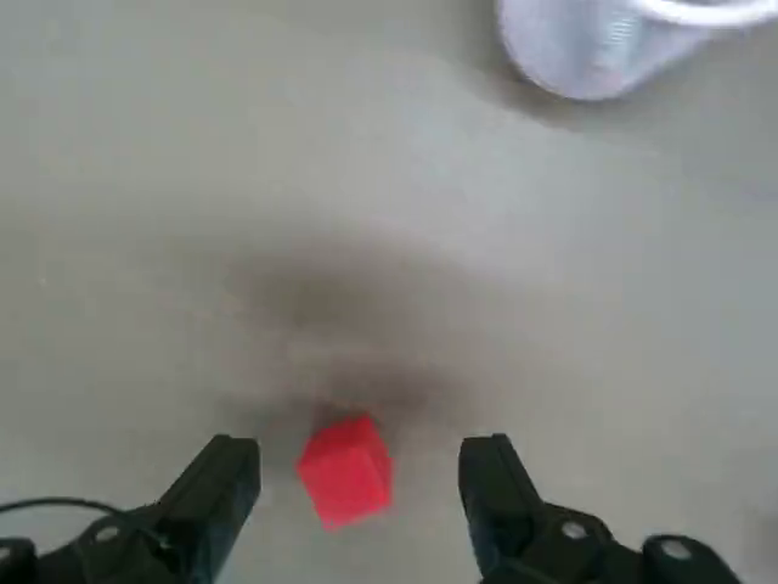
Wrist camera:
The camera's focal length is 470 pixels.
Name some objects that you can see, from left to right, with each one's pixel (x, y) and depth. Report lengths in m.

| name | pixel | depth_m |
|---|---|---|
| red cube | [345, 467] | 0.220 |
| white plastic cup | [588, 50] | 0.173 |

